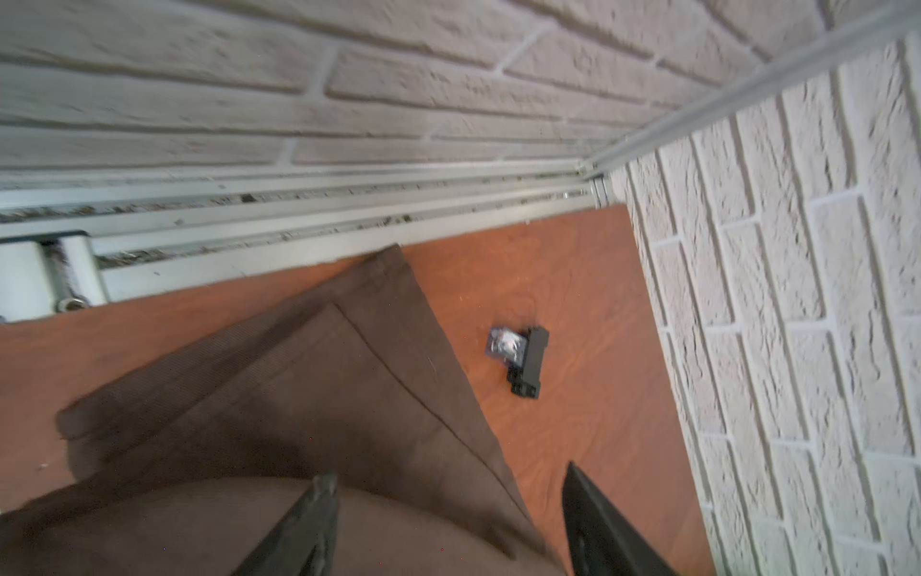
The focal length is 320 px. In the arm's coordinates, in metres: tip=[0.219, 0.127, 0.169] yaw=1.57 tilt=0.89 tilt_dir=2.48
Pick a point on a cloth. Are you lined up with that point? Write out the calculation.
Cloth: pixel (327, 387)
Going straight down, the gripper lands at: (314, 412)
Error right in the image ≈ 0.008 m
Error up in the image ≈ 0.015 m
Image right, in the arm's axes = (cos(yaw), sin(yaw)) = (cos(1.57), sin(1.57)) = (0.001, 1.000)
Image up, in the arm's axes = (-sin(yaw), cos(yaw)) = (-1.000, 0.001)
Move = error right × image right + error up × image up = 0.008 × (0.001, 1.000) + 0.015 × (-1.000, 0.001) = (-0.015, 0.008) m
New position = tip + move = (0.219, 0.127) + (-0.015, 0.008) = (0.204, 0.135) m
Distance to move = √((-0.015)² + 0.008²) = 0.017 m
Lined up (within 0.02 m)? 0.017 < 0.02, so yes
